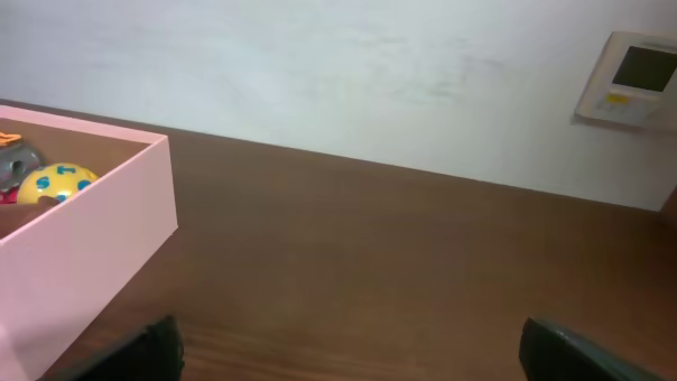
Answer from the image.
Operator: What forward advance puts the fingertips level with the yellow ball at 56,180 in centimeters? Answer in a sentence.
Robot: Counting only the direction the gripper points, the yellow ball at 56,180 is ahead of the jaw tips by 21.3 cm.
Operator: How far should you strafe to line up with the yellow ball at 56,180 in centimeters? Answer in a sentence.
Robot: In the left-right direction, the yellow ball at 56,180 is displaced from the claw by 25.7 cm left.
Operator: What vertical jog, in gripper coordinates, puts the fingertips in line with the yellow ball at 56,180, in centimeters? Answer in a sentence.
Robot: For the arm to point straight at the yellow ball at 56,180, its up/down shift in the gripper's own frame is 4.1 cm down.
